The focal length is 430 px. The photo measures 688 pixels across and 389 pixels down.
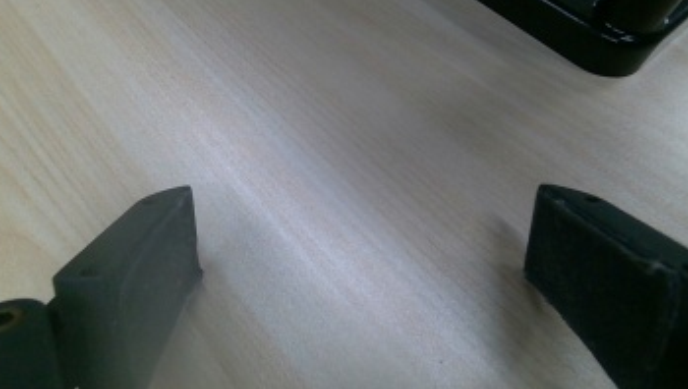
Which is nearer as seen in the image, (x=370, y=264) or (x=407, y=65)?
(x=370, y=264)

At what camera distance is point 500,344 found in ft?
0.32

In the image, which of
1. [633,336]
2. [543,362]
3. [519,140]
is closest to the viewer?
[633,336]

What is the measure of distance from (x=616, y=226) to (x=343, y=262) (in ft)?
0.18

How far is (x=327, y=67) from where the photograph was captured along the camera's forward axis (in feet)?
0.44

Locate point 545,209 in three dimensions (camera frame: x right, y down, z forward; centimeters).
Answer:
(3.9, 0.3, 8.5)

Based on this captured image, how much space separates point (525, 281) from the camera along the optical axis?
0.339 feet

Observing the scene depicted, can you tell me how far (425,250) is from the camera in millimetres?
106

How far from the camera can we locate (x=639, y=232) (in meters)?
0.07

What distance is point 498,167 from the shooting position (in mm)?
118

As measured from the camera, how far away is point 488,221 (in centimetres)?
11.0

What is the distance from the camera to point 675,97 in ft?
0.43

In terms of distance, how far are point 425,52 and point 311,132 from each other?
0.05 metres

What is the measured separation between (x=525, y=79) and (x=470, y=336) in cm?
8.1

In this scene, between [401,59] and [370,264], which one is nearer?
[370,264]

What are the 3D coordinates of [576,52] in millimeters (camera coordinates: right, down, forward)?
(71, -44, 133)

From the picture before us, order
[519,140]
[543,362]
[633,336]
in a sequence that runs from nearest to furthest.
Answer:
[633,336] → [543,362] → [519,140]

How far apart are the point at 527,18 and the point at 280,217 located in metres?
0.10

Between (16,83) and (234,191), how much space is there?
83mm

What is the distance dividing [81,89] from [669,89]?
179 mm

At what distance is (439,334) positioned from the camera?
0.319 ft

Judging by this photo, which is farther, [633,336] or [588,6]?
[588,6]

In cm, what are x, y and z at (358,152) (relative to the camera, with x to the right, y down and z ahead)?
(0.4, -1.2, 11.9)
